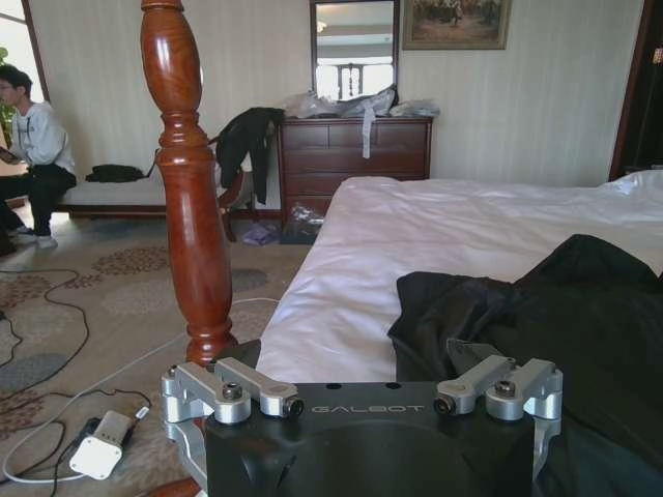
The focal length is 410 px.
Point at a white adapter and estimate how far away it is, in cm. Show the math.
Location: (102, 456)
Edge pixels: (89, 435), (121, 455)
Size in pixels = sqrt((121 - 89)^2 + (455 - 435)^2) = 38 px
Real size ≈ 9.7 cm
Depth = focal length * real size / size in pixels = 410 * 9.7 / 38 = 104.7 cm
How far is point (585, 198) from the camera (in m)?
1.406
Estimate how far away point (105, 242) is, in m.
3.062
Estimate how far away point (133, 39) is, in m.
3.401
